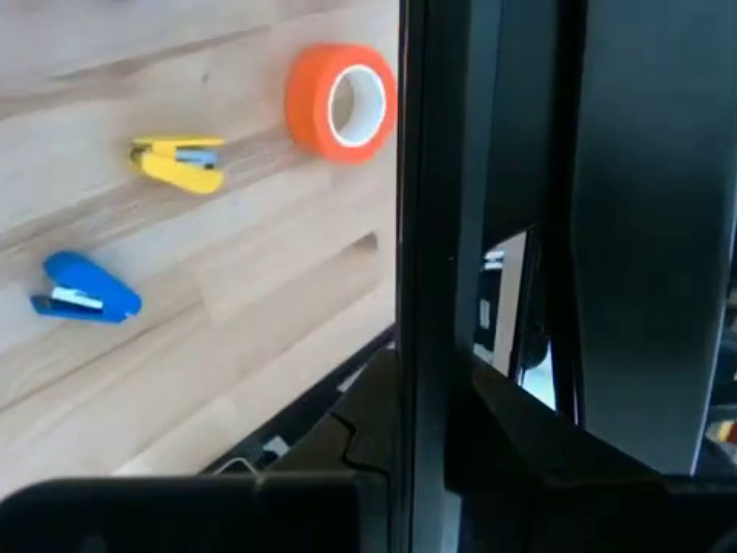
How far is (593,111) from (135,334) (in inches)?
9.14

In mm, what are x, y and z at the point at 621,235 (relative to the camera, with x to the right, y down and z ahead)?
(47, -8, 91)

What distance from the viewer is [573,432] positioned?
0.068 meters

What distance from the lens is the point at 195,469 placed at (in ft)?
1.002

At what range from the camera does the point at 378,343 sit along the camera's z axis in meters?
0.400

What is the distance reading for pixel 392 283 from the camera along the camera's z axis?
0.386 m

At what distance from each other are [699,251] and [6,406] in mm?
260

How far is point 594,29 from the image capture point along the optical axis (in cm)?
8.1

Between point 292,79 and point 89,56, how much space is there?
96 millimetres

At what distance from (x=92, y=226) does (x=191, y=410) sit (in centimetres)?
12.4

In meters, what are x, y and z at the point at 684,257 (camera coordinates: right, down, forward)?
(0.059, -0.004, 0.091)

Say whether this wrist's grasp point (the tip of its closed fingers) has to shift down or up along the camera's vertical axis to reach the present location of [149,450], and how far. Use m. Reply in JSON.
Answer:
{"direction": "down", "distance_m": 0.077}

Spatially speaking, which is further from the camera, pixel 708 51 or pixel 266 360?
pixel 266 360

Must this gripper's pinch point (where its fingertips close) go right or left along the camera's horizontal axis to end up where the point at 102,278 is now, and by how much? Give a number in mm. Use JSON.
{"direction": "left", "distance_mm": 125}

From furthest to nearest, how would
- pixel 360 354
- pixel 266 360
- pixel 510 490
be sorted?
pixel 360 354 → pixel 266 360 → pixel 510 490

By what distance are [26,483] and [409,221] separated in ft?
0.855

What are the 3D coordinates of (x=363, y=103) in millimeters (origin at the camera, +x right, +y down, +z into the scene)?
(-3, -95, 274)

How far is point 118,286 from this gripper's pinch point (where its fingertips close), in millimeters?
163

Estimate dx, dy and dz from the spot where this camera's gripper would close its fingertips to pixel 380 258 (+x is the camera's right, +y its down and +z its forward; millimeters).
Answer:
(-4, -33, 256)

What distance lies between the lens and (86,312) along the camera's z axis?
212mm

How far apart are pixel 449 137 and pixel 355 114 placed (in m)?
0.223

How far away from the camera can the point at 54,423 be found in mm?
233

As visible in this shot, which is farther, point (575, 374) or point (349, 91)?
point (349, 91)

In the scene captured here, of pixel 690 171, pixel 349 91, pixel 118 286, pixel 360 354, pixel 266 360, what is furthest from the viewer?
pixel 360 354

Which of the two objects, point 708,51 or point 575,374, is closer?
point 708,51

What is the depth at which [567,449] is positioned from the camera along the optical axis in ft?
0.207

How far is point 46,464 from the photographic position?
0.778 ft
